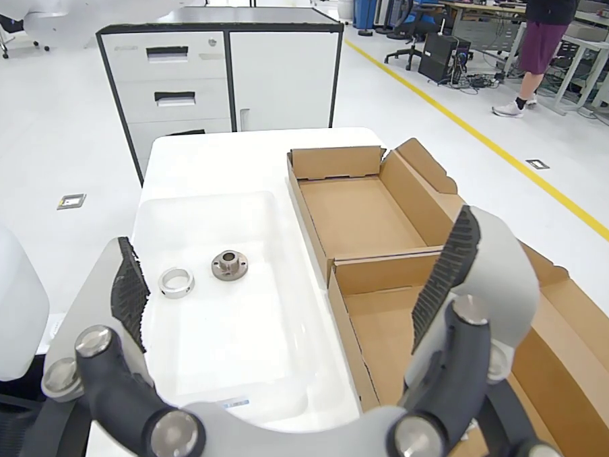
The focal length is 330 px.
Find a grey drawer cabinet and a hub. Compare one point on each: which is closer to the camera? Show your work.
Grey drawer cabinet: at (219, 77), depth ≈ 106.5 cm
Hub: at (229, 264), depth ≈ 48.8 cm
Compare the depths: 48.8 < 106.5
Closer to the camera: hub
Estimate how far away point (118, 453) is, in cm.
31.3
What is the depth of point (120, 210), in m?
1.60
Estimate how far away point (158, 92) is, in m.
1.05
